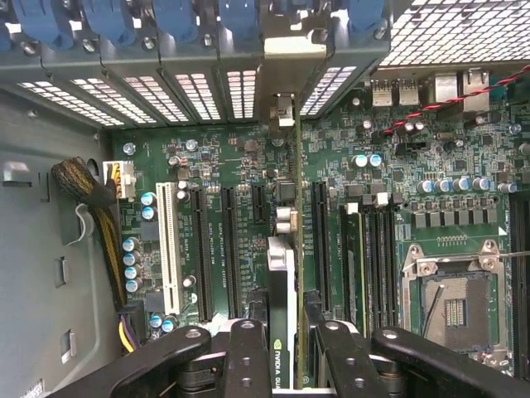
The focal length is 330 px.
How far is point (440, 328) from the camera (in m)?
0.230
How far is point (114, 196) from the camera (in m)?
0.174
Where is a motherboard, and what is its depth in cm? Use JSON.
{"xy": [403, 228], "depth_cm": 22.8}
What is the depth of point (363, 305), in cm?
22.5
